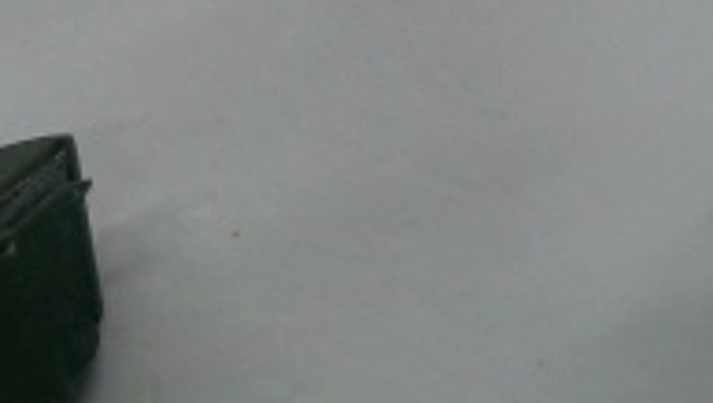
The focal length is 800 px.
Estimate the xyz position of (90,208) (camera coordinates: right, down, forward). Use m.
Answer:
(-0.034, 0.001, 0.107)

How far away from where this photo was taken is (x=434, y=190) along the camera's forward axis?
10.4cm

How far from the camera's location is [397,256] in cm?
10.2

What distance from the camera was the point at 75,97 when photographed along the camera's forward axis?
11.4 centimetres

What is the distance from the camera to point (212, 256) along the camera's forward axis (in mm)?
104

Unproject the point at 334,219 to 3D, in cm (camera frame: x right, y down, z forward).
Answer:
(-0.3, 0.2, 10.4)

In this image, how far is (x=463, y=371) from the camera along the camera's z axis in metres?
0.096

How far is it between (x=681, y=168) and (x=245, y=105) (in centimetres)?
5.9

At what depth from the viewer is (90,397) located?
9.9 centimetres

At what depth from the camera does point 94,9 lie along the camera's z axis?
4.68 inches

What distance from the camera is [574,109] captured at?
0.106 meters

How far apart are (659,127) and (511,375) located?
39 millimetres

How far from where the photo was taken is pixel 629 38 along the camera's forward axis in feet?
0.358

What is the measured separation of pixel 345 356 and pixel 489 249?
22 millimetres

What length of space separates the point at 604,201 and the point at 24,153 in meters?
0.067

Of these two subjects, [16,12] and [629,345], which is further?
[16,12]

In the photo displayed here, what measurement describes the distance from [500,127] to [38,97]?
0.063 metres

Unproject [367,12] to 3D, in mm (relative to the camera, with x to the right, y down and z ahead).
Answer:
(2, -27, 115)

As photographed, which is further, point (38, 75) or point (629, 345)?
point (38, 75)
